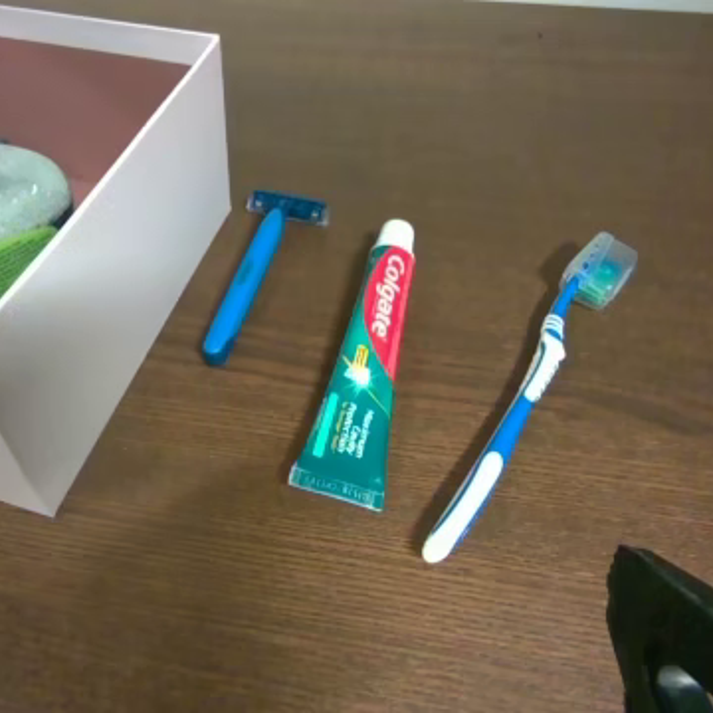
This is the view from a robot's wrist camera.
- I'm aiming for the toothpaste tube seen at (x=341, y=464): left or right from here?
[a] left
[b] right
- b
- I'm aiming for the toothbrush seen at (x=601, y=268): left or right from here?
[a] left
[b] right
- b
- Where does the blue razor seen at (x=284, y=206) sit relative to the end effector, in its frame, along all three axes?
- Right by 0.7 cm; up by 0.1 cm; forward by 26.8 cm
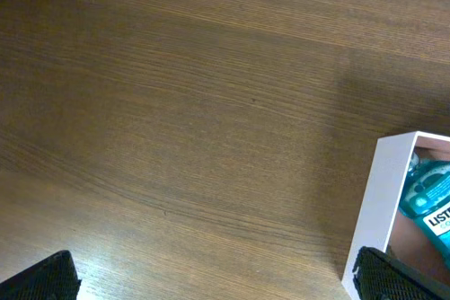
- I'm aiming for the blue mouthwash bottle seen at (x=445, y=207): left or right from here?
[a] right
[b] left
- a
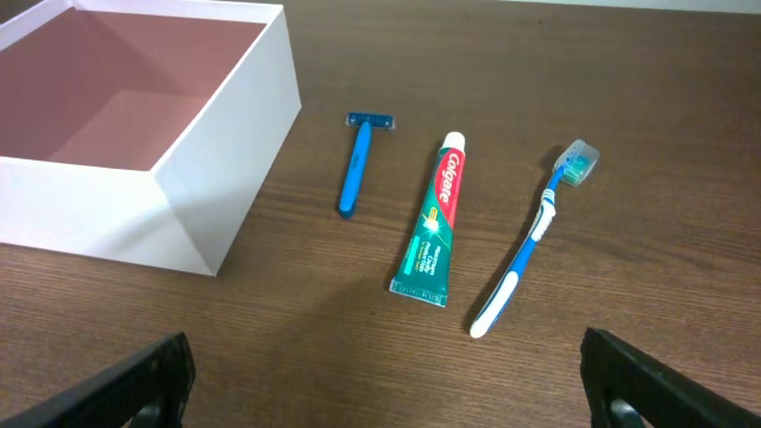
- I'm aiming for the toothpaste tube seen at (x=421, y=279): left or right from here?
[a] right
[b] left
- a
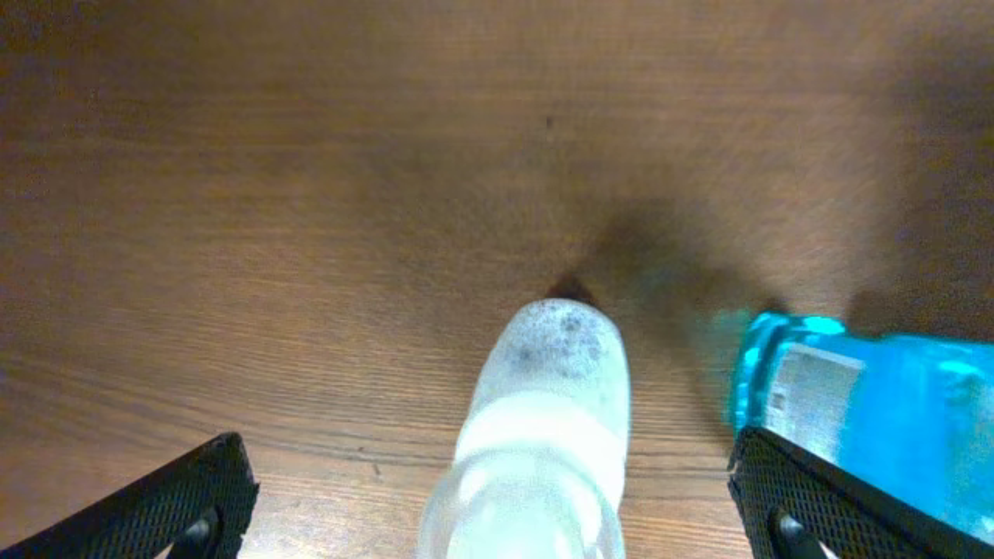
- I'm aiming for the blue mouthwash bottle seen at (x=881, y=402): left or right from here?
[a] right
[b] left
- a
